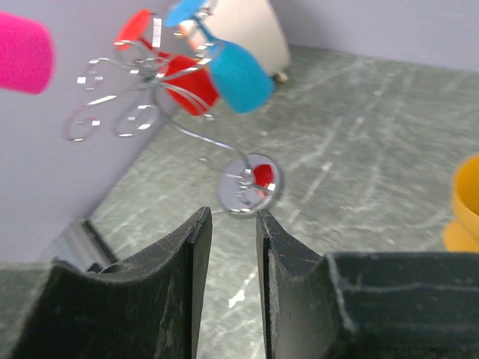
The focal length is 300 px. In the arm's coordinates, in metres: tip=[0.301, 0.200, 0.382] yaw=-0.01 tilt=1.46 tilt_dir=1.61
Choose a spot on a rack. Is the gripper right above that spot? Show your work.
Rack: pixel (247, 185)
Going straight down, the gripper lands at: (348, 310)
Gap right in the picture ≈ -0.153 m
Gap up in the picture ≈ 0.238 m
Picture right, in the arm's axes = (cos(yaw), sin(yaw)) = (cos(-0.01), sin(-0.01)) = (1.000, -0.010)
Picture up, in the arm's axes = (-sin(yaw), cos(yaw)) = (0.010, 1.000)
Move = gap right × picture right + gap up × picture up = -0.153 × (1.000, -0.010) + 0.238 × (0.010, 1.000) = (-0.151, 0.240) m
Target = tip + move = (0.301, 0.200) + (-0.151, 0.240) = (0.150, 0.440) m
Distance to move = √((-0.151)² + 0.240²) = 0.284 m
Lined up (within 0.02 m)? 0.284 ≥ 0.02, so no
